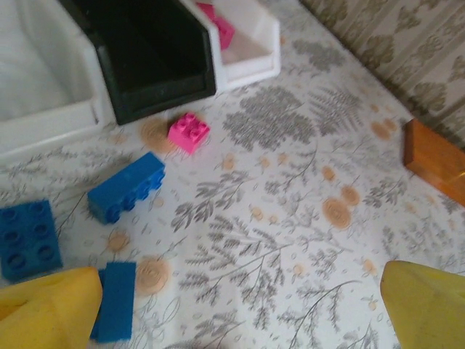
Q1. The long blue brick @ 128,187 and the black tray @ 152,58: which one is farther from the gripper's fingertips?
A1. The black tray.

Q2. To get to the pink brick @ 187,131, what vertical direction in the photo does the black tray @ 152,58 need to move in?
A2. Down.

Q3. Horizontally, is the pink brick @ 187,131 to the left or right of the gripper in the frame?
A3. Left.

